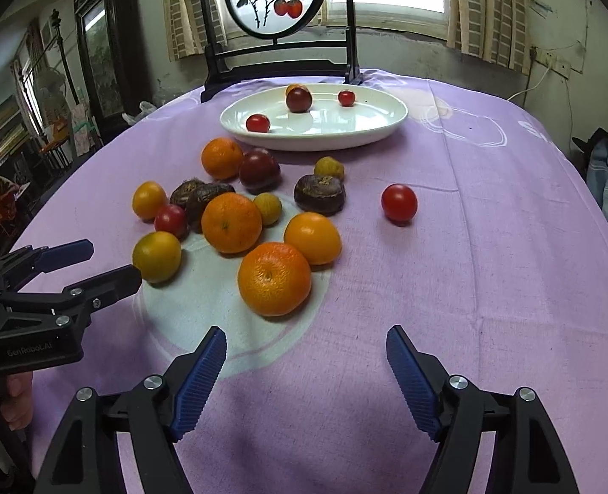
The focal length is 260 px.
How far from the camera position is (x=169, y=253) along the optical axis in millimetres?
169

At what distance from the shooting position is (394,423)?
104mm

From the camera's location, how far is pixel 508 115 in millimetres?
354

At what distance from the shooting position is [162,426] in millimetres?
53

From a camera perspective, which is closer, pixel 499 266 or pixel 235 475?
pixel 235 475

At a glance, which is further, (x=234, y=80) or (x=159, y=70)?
(x=159, y=70)

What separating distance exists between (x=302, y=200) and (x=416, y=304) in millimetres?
117

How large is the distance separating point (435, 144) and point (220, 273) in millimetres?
289

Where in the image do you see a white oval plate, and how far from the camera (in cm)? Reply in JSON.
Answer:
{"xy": [373, 135], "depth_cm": 24.9}

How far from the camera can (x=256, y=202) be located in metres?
0.202

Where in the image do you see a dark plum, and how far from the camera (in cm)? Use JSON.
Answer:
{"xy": [298, 99], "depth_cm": 34.7}

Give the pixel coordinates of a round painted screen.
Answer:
(275, 3)

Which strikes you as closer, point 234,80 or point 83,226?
point 83,226

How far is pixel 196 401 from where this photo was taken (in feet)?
0.245

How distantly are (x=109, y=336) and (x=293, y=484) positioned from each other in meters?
0.163

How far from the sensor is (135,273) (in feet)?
0.434

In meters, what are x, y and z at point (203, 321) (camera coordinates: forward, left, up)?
(0.154, 0.064, -0.047)

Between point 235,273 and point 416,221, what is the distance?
0.481 ft

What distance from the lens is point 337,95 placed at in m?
0.391

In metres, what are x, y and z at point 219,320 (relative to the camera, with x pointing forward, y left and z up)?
(0.155, 0.054, -0.046)

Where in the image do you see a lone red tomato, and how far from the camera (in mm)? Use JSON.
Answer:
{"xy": [399, 203], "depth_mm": 188}

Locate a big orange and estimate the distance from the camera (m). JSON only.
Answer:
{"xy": [273, 278], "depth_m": 0.139}
